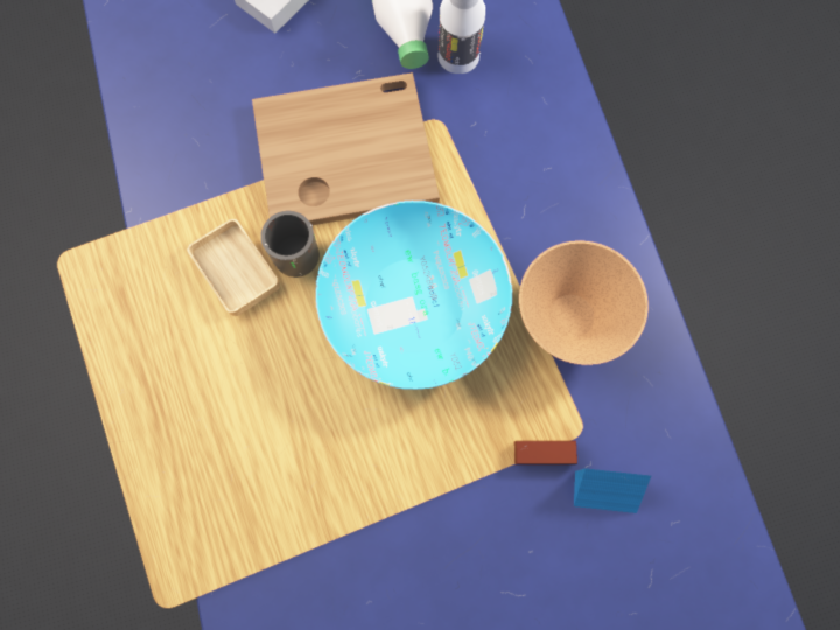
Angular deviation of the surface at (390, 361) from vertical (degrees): 61
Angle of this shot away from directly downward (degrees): 15
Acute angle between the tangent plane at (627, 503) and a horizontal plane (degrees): 53
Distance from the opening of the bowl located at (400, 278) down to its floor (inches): 2
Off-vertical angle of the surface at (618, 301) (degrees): 34
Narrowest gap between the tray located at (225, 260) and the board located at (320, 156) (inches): 1
